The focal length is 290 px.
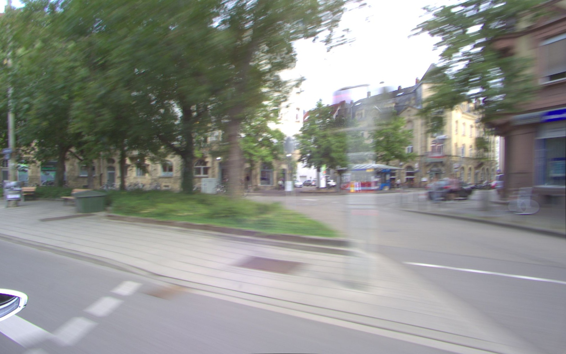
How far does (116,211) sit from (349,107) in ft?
30.6

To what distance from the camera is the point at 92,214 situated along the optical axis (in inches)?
435

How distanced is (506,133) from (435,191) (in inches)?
180

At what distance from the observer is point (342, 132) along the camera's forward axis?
4.10 metres

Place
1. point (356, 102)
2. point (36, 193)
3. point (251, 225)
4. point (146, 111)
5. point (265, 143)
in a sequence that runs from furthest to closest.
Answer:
1. point (265, 143)
2. point (36, 193)
3. point (146, 111)
4. point (251, 225)
5. point (356, 102)

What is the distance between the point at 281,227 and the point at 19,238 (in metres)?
6.88

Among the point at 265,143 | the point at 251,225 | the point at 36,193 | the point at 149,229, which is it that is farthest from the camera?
the point at 265,143

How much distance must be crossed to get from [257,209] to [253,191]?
2039 centimetres

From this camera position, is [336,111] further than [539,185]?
No

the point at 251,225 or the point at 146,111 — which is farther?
the point at 146,111

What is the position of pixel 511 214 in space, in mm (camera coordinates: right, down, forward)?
(9059, 1230, 11489)

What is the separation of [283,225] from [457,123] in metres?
53.2

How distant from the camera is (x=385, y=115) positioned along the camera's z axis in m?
3.72

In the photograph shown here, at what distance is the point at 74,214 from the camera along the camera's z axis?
11448mm

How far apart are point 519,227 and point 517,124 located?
25.1 feet

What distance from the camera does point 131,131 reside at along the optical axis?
45.4 ft

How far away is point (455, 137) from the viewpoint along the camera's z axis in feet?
160

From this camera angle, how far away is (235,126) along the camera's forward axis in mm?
8979

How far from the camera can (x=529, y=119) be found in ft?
44.6

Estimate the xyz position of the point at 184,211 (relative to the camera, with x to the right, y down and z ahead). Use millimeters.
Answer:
(-3097, 887, 9122)

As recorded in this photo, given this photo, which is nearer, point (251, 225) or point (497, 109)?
point (251, 225)

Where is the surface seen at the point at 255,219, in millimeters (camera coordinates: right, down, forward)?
(-726, 923, 7496)

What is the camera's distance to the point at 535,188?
13.6 meters
